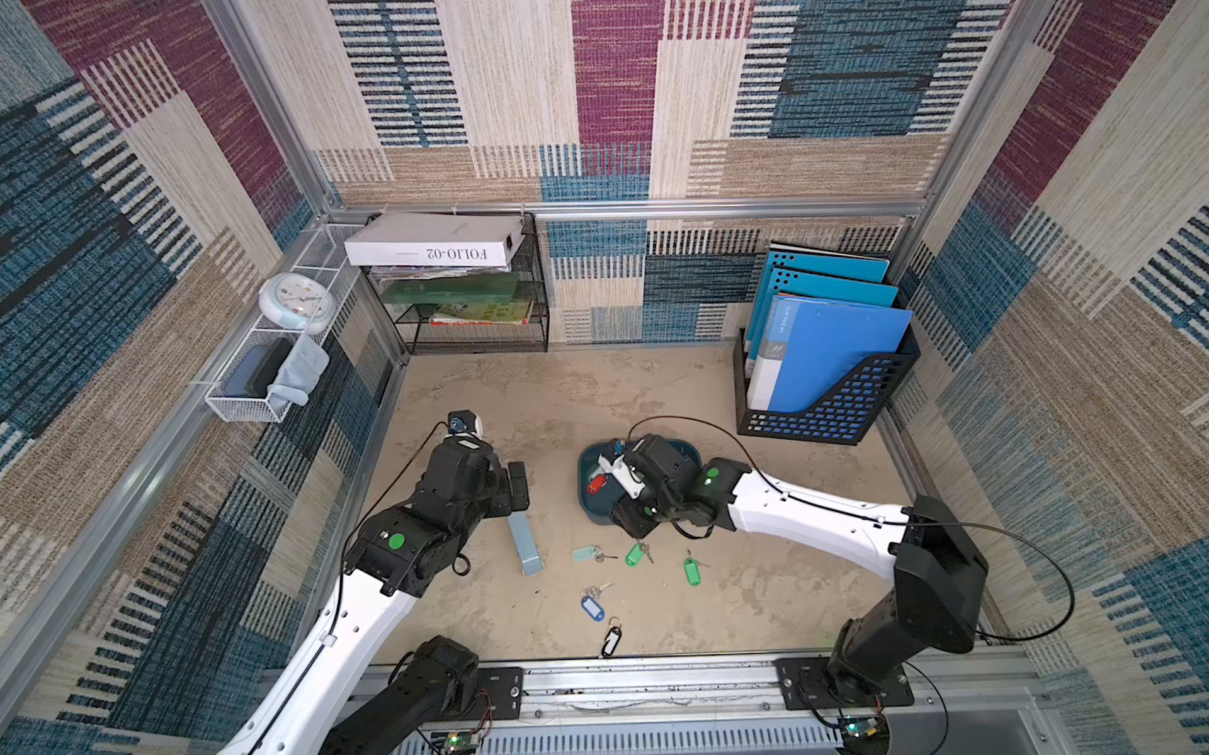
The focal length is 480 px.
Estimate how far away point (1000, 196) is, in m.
0.802
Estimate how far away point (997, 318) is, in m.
0.816
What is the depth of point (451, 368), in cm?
120.8
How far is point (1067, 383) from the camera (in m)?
0.691
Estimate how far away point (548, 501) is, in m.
0.962
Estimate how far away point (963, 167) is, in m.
0.882
